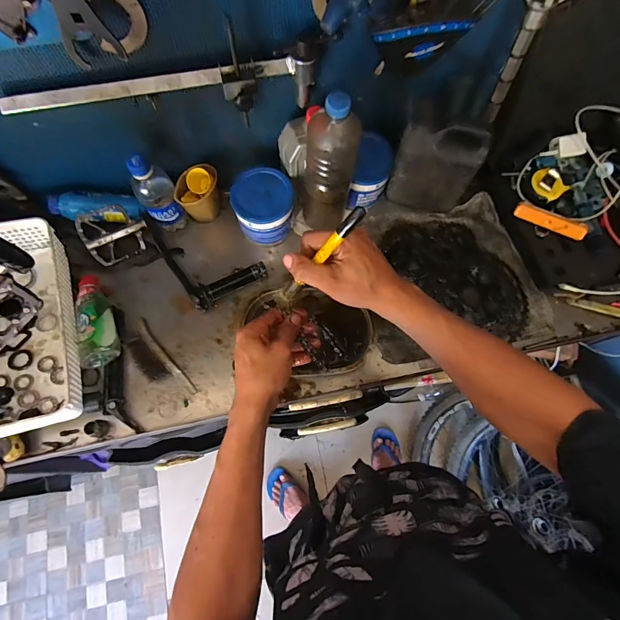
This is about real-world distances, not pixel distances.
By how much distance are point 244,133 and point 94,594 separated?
1513 mm

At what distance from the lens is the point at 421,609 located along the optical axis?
0.24 m

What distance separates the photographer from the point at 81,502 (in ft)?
4.31

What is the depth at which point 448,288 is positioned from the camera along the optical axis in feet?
2.11

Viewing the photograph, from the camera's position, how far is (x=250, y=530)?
368 mm

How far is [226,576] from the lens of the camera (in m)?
0.34

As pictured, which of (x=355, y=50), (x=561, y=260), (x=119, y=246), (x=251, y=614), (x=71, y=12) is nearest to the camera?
(x=251, y=614)

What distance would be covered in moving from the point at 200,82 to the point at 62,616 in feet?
5.33

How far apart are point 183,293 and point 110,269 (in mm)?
147

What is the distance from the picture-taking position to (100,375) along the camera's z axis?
619 millimetres

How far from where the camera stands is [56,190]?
25.10 inches

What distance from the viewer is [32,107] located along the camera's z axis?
456 mm

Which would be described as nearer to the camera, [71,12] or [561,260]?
[71,12]

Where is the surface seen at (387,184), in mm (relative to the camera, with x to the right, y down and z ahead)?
(143, -230, 685)

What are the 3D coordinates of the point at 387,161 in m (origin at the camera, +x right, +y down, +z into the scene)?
(0.138, -0.263, 0.660)

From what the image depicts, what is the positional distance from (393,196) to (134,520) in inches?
54.34

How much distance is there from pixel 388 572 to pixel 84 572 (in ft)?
4.67

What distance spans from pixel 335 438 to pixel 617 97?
1.20 meters

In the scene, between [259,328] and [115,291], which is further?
[115,291]

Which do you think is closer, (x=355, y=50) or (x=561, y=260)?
(x=355, y=50)

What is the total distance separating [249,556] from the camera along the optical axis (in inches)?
14.23

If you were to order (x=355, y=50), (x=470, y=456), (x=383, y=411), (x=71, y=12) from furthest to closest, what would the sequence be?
(x=383, y=411) → (x=470, y=456) → (x=355, y=50) → (x=71, y=12)

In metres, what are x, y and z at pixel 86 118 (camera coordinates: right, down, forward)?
(-0.318, -0.272, 0.528)
